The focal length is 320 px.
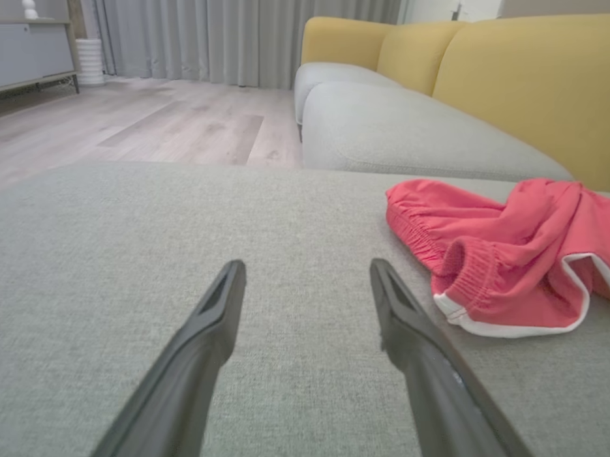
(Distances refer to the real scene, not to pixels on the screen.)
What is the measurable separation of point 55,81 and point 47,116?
104.3 centimetres

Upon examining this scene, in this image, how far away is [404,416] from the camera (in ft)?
0.514

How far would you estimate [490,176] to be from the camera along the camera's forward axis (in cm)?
64.2

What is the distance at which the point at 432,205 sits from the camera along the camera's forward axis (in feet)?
0.947

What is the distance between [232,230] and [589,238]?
0.268m

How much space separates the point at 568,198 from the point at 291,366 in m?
0.292

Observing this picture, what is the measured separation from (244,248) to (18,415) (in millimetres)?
162

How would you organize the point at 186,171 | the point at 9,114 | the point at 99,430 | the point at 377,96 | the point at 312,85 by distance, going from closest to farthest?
1. the point at 99,430
2. the point at 186,171
3. the point at 377,96
4. the point at 312,85
5. the point at 9,114

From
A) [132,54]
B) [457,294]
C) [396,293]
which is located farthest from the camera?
[132,54]

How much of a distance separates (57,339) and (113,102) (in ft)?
8.780

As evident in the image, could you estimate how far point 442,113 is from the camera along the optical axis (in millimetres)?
960

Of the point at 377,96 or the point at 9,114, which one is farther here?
the point at 9,114

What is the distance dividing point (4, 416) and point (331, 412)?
0.157 metres

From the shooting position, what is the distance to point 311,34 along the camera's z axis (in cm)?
257.8

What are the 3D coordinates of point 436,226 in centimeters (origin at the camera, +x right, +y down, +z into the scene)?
(10.3, -0.1, 24.8)

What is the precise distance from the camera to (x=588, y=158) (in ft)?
2.327

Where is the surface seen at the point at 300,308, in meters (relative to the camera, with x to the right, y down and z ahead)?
(-0.003, 0.053, 0.209)

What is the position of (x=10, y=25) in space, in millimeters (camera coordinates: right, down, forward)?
(-1691, -1171, 1786)

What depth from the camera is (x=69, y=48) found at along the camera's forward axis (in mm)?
2336

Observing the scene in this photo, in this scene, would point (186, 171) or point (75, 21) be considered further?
point (75, 21)

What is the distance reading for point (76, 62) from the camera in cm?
244.6

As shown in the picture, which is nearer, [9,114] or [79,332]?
[79,332]

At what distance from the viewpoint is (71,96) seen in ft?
7.940
